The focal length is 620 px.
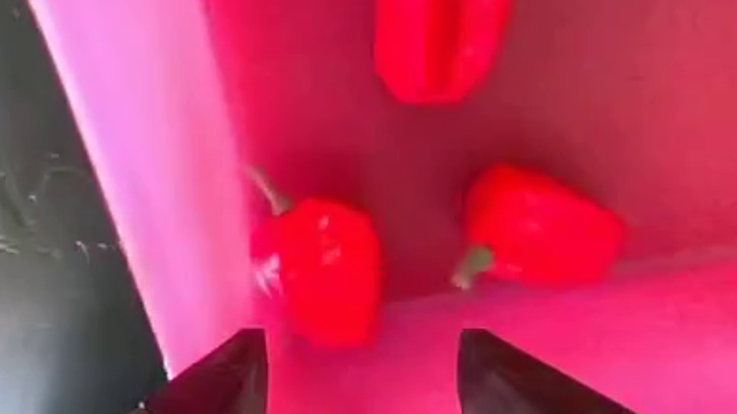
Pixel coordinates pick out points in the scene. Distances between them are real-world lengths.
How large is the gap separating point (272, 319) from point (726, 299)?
10.7 centimetres

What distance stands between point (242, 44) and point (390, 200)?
50mm

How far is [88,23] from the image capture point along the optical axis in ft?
0.292

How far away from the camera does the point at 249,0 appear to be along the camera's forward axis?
0.135 metres

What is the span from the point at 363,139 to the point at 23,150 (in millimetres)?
83

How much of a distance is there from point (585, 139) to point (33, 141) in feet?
0.433

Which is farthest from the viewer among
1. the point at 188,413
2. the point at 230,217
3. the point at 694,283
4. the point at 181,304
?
the point at 694,283

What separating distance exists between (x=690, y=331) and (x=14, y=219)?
0.166 m

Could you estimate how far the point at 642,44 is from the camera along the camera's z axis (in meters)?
0.143

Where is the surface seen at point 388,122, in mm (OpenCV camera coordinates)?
(4, -19, 146)

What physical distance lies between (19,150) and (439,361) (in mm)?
114

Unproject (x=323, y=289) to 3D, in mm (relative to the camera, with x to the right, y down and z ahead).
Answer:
(-10, 19, 137)

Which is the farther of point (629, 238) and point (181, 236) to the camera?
point (629, 238)

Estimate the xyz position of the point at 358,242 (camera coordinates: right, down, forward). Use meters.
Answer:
(-0.003, 0.008, 0.138)

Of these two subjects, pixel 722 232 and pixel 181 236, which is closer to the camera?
pixel 181 236

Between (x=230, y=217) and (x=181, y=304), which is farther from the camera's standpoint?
(x=230, y=217)

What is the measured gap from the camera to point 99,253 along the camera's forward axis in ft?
0.510

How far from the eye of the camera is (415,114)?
14.6 cm

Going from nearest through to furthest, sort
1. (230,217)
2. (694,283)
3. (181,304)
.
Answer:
(181,304) < (230,217) < (694,283)

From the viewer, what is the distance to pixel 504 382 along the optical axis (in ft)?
0.275

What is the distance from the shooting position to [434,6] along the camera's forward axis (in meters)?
0.119

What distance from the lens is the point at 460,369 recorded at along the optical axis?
0.338ft

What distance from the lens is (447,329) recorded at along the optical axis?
0.154 meters
